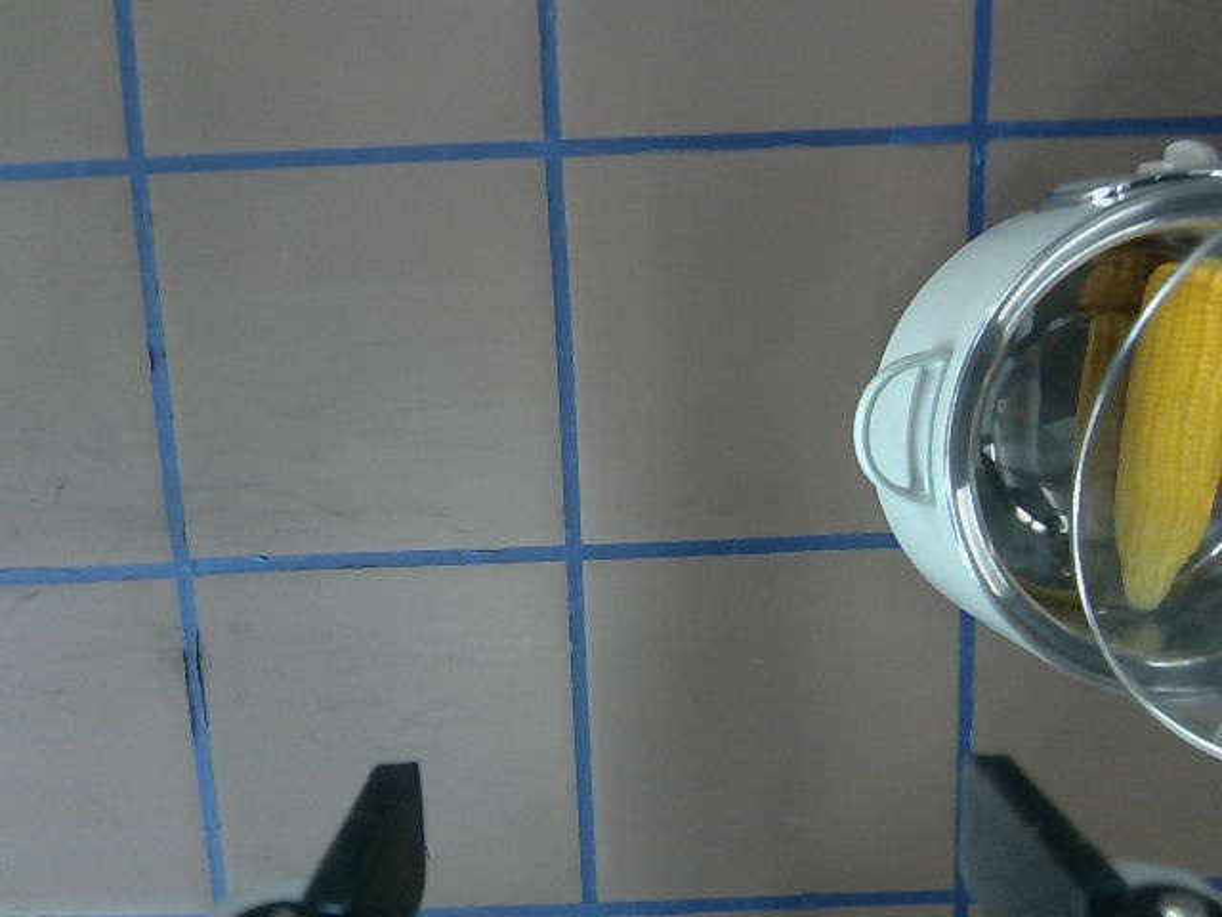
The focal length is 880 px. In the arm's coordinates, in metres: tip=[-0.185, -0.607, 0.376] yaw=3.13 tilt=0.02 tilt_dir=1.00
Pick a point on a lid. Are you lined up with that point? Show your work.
Lid: pixel (1148, 511)
Where the gripper would land: (644, 480)
Offset right in the image: about 0.257 m
Offset up in the image: about -0.007 m
Image right, in the arm's axes = (cos(yaw), sin(yaw)) = (cos(3.13), sin(3.13)) = (-1.000, 0.012)
Image up, in the arm's axes = (-sin(yaw), cos(yaw)) = (-0.012, -1.000)
Move = offset right * image right + offset up * image up = 0.257 * (-1.000, 0.012) + (-0.007) * (-0.012, -1.000) = (-0.257, 0.010) m
New position = tip + move = (-0.185, -0.607) + (-0.257, 0.010) = (-0.442, -0.597) m
Distance to move = sqrt((-0.257)^2 + 0.010^2) = 0.257 m
Lined up (within 0.02 m)? 0.257 >= 0.02, so no
